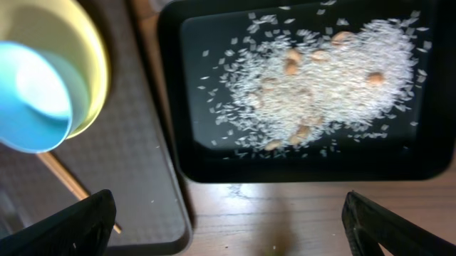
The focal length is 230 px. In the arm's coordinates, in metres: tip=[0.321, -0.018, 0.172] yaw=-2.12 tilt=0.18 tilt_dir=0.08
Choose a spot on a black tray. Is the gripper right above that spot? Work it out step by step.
Black tray: at (200, 23)
Spot straight below the gripper: (243, 114)
Error right in the picture ≈ -0.048 m
Error up in the picture ≈ 0.097 m
Picture right, in the arm's axes = (cos(yaw), sin(yaw)) = (cos(-2.12), sin(-2.12)) = (-0.522, -0.853)
Picture up, in the arm's axes = (-sin(yaw), cos(yaw)) = (0.853, -0.522)
Move = error right · picture right + error up · picture up = -0.048 · (-0.522, -0.853) + 0.097 · (0.853, -0.522) = (0.108, -0.010) m
Target = tip + move = (0.321, -0.018) + (0.108, -0.010) = (0.429, -0.028) m
Distance to move = √(0.108² + (-0.010)²) = 0.108 m
Lined up (within 0.02 m)? 0.108 ≥ 0.02, so no
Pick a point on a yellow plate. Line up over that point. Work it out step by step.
Yellow plate: at (50, 25)
Spot straight below the gripper: (243, 114)
Error right in the picture ≈ -0.223 m
Error up in the picture ≈ 0.098 m
Picture right, in the arm's axes = (cos(yaw), sin(yaw)) = (cos(-2.12), sin(-2.12)) = (-0.522, -0.853)
Picture up, in the arm's axes = (-sin(yaw), cos(yaw)) = (0.853, -0.522)
Move = error right · picture right + error up · picture up = -0.223 · (-0.522, -0.853) + 0.098 · (0.853, -0.522) = (0.200, 0.139) m
Target = tip + move = (0.321, -0.018) + (0.200, 0.139) = (0.521, 0.121) m
Distance to move = √(0.200² + 0.139²) = 0.244 m
Lined up before the move (within 0.02 m)? 0.244 ≥ 0.02, so no
